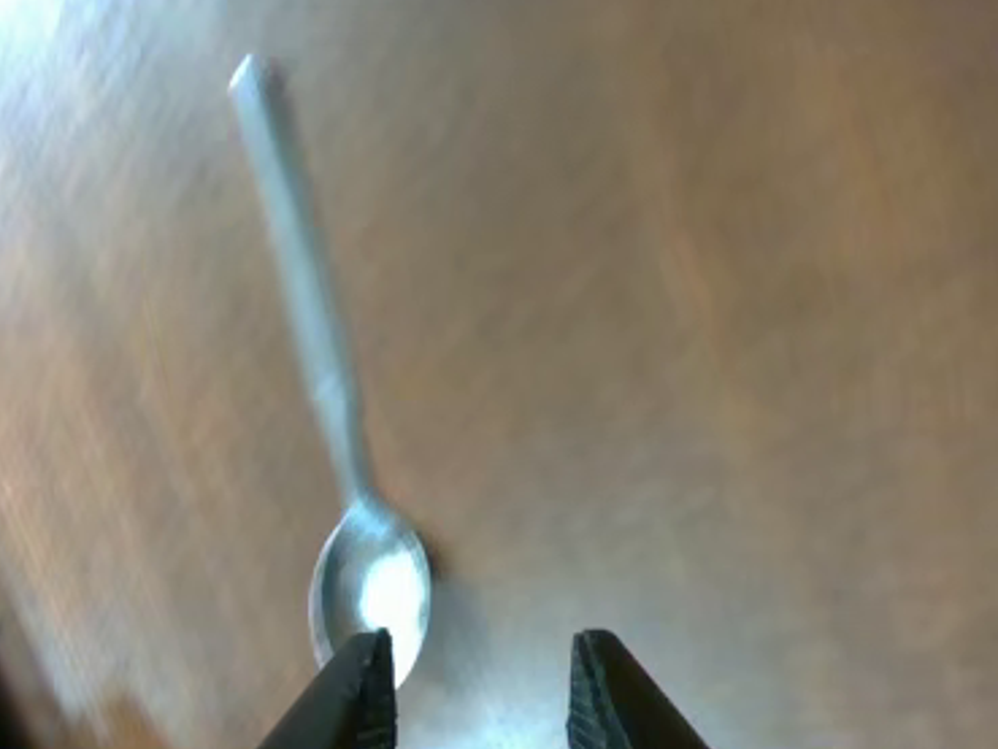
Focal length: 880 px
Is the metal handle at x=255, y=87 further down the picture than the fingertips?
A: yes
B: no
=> B
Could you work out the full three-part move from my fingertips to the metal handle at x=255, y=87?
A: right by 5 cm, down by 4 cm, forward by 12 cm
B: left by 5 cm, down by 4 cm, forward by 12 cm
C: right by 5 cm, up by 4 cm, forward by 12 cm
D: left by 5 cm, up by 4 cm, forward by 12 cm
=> D
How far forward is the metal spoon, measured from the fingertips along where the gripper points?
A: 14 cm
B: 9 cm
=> B
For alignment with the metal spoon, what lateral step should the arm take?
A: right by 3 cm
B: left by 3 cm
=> B
